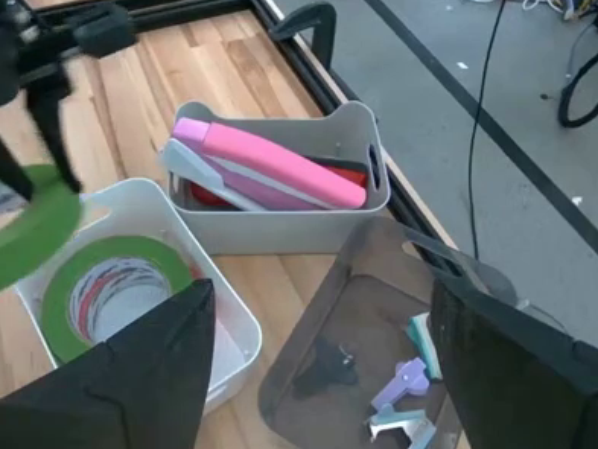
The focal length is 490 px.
Operator: Give an estimate of the distance between the pink stapler at (264, 166) and pixel (34, 291). In cm, please. Number only.
Robot: 21.5
Operator: Give me the depth of the pink stapler at (264, 166). In cm, please. Number only.
Robot: 41.8
Operator: What's the range from the camera to pixel (464, 207)? In cm, please. Number only.
Robot: 161.7
Operator: How far away does pixel (43, 245) sit from the point where this was shot? In cm, please. Number only.
Robot: 28.8
